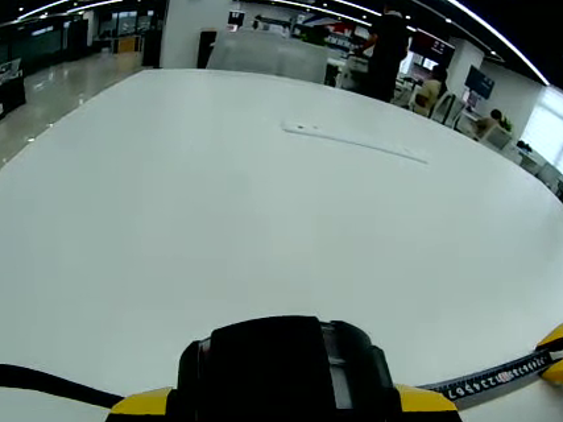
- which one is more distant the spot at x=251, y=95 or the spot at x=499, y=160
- The spot at x=499, y=160
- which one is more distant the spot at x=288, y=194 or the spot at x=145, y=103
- The spot at x=145, y=103
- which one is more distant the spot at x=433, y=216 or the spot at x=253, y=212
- The spot at x=433, y=216
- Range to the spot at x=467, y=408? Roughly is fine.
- 5 inches
